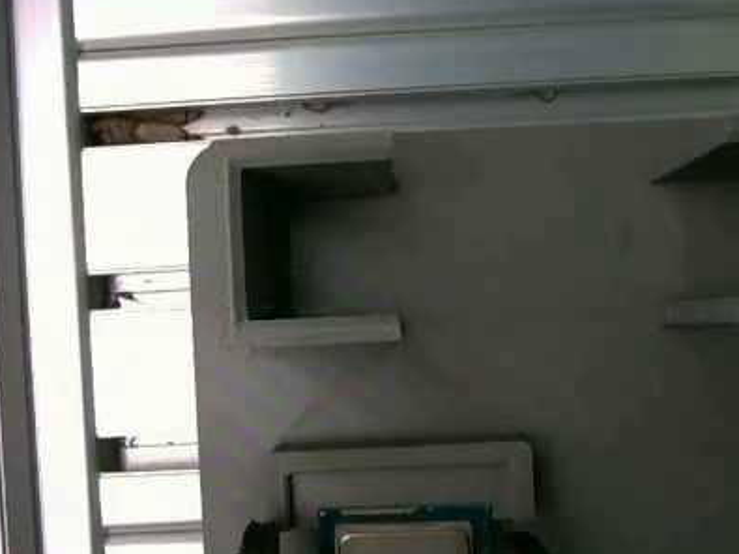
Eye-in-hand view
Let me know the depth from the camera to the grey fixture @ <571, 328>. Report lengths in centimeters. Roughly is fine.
Around 17 cm.

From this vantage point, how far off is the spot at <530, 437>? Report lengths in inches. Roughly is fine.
Around 7 in.

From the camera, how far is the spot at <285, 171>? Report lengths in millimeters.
Around 143 mm.

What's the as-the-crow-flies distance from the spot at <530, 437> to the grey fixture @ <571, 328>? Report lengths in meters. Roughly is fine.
Around 0.03 m.

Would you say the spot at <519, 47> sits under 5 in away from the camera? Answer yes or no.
No.

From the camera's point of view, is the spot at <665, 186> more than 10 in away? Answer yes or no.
No.

